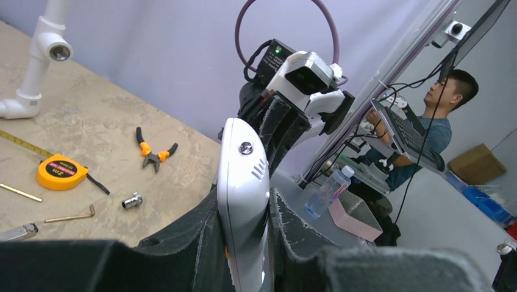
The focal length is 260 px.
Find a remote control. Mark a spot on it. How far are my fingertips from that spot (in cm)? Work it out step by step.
Where the fingertips would meet: pixel (248, 191), depth ~ 14.8 cm
Remote control: pixel (243, 194), depth ~ 9.9 cm
Forward = object depth - fingertip depth = 9.9 - 14.8 = -4.9 cm
Right of the fingertips ~ 0.1 cm
Down from the fingertips ~ -0.7 cm
Distance = sqrt(forward**2 + right**2 + down**2) = sqrt((-4.9)**2 + 0.1**2 + (-0.7)**2) = 5.0 cm
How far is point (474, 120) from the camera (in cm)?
260.1
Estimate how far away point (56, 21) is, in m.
0.404
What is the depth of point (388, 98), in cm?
76.3
